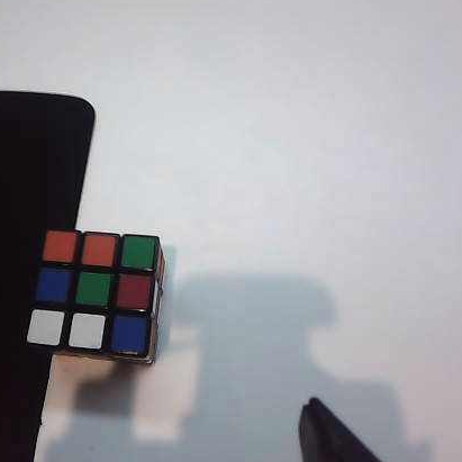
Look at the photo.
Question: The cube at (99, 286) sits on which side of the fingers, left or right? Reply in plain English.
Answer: To center on the cube at (99, 286), the arm must translate left.

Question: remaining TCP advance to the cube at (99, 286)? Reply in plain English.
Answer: Looking down the gripper's axis, the fingertips are behind the cube at (99, 286) by 123 mm.

